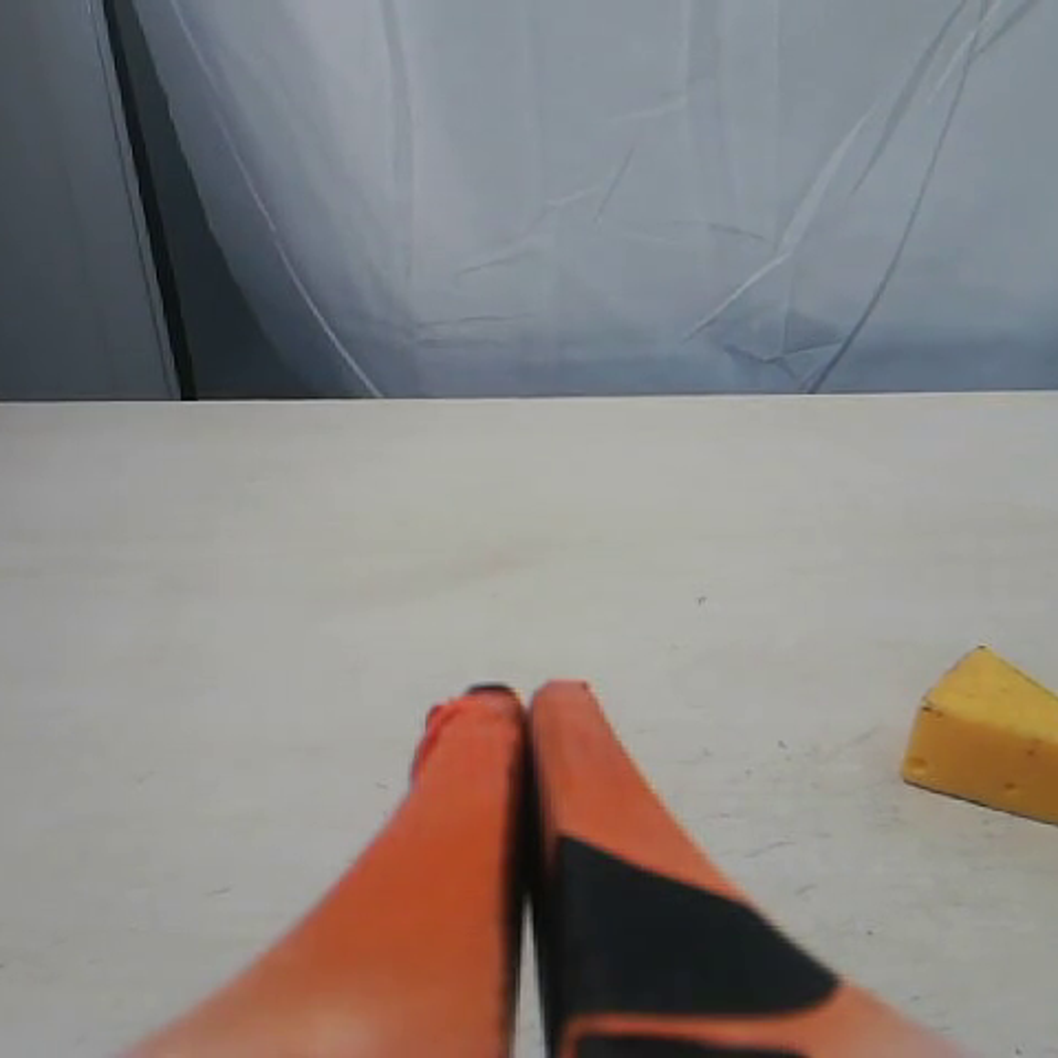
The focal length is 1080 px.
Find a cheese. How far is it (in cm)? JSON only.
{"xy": [1003, 743], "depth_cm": 35.8}
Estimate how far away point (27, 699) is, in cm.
42.6
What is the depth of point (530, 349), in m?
0.72
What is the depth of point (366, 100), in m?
0.66
